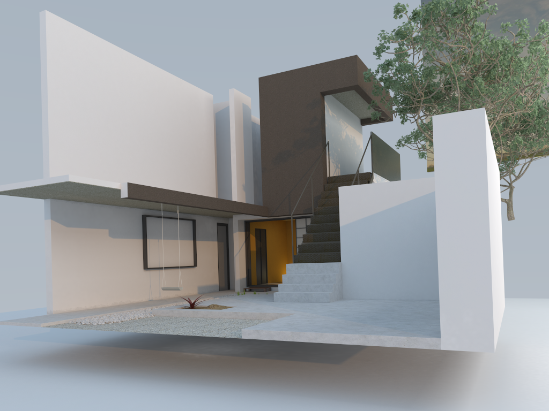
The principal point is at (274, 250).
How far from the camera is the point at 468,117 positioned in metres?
4.62

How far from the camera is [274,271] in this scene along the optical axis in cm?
1532

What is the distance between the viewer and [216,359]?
7.68m

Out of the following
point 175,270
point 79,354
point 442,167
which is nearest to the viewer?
point 442,167

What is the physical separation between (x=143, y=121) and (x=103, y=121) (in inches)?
51.2

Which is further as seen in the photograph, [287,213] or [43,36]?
[287,213]

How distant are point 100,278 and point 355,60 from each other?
7828 millimetres

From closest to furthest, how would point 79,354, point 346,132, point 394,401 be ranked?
point 394,401 < point 79,354 < point 346,132

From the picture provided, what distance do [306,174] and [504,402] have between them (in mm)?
8076

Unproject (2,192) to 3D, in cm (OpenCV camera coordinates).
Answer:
(-464, -98, 808)

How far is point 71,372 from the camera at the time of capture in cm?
710

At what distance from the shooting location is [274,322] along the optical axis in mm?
6262

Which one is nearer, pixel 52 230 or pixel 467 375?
pixel 467 375

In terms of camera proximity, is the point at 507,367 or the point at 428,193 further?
the point at 428,193

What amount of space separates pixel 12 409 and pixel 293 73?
10041 millimetres

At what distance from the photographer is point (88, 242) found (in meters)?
9.73

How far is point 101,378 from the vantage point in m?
6.67

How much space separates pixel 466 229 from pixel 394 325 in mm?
1621

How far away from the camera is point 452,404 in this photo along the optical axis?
16.4 ft

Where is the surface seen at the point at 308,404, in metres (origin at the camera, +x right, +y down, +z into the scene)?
(0.37, 1.69, 5.16)

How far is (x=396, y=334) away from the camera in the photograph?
5.07m

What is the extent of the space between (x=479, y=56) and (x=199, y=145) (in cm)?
733

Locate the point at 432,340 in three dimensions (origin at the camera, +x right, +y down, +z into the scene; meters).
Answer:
(1.59, 0.91, 4.78)
